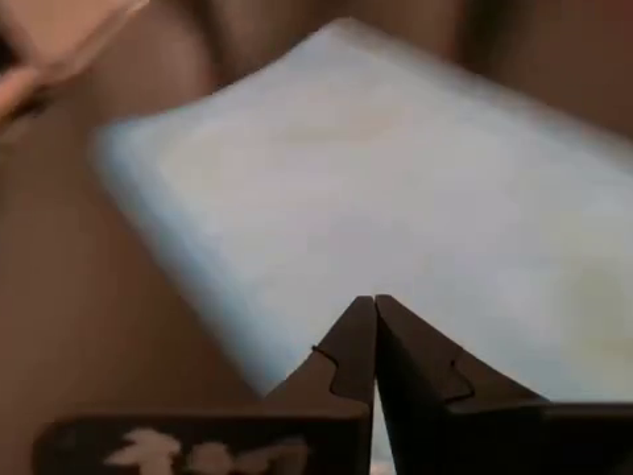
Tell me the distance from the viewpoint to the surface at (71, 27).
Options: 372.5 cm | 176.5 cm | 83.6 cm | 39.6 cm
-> 39.6 cm
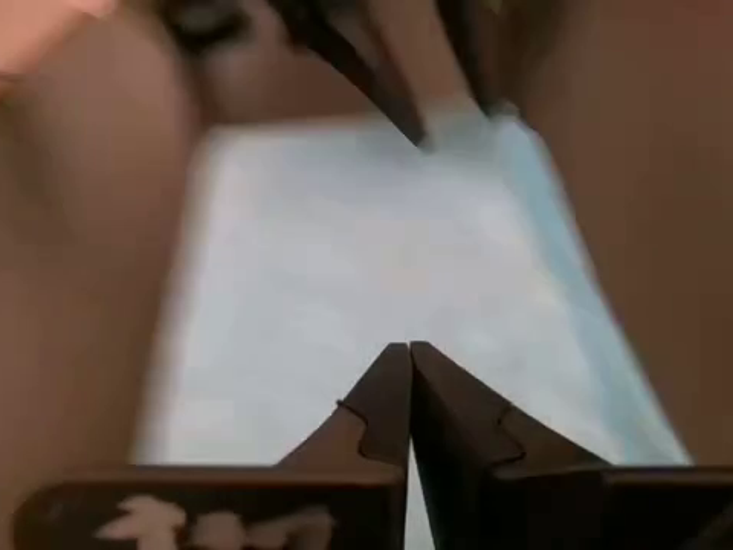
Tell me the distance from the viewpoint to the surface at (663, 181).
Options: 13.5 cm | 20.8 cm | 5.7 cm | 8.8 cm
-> 20.8 cm
